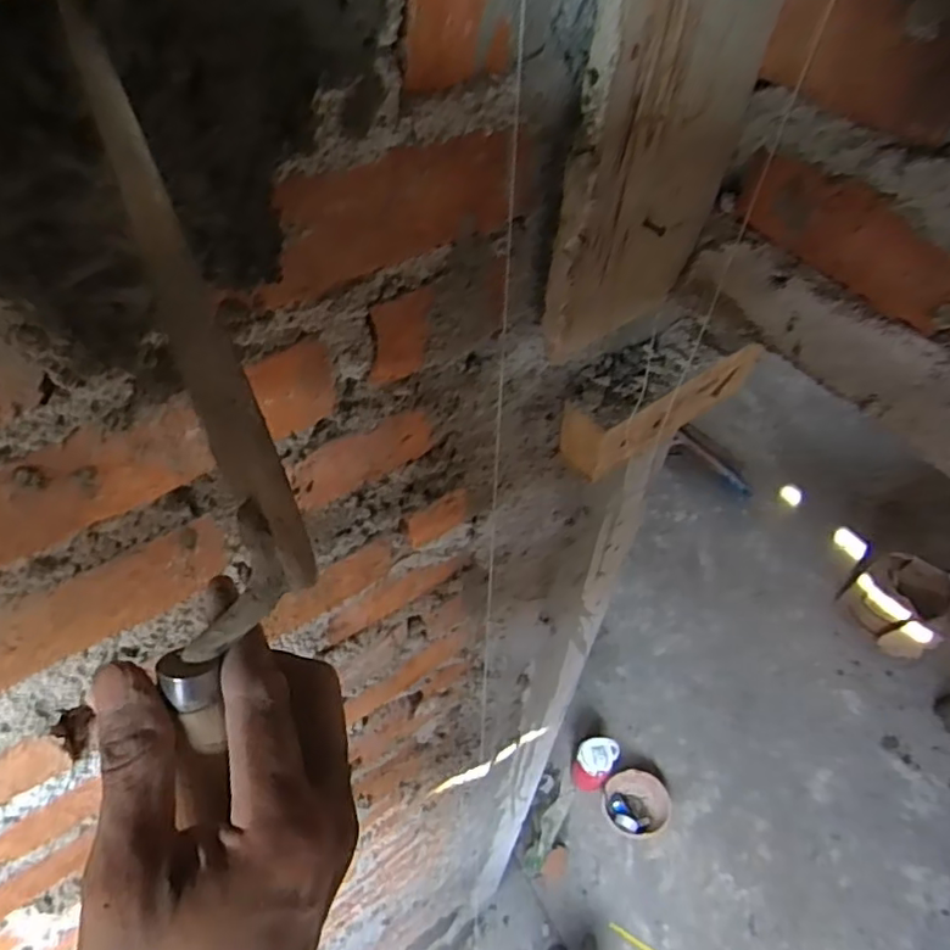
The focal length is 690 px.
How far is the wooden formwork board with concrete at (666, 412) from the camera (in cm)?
54.9
